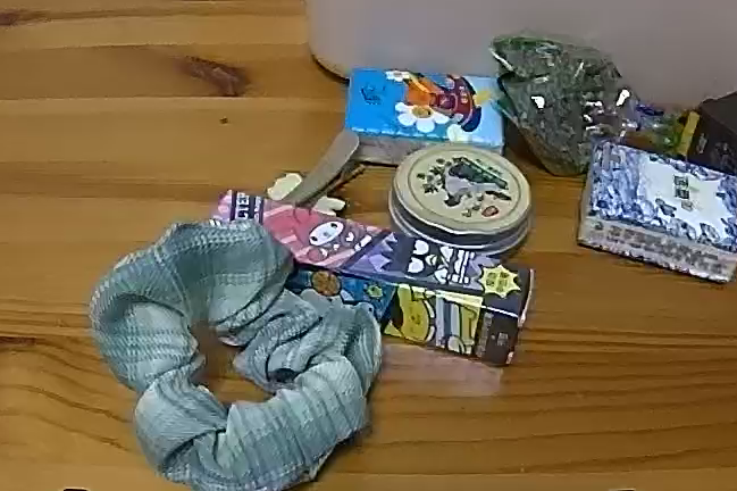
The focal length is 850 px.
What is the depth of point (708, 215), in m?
0.30
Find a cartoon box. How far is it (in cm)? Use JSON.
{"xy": [458, 300], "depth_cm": 27.0}
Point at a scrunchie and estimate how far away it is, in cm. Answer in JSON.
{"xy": [307, 347], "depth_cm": 24.7}
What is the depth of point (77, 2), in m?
0.45
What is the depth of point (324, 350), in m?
0.25
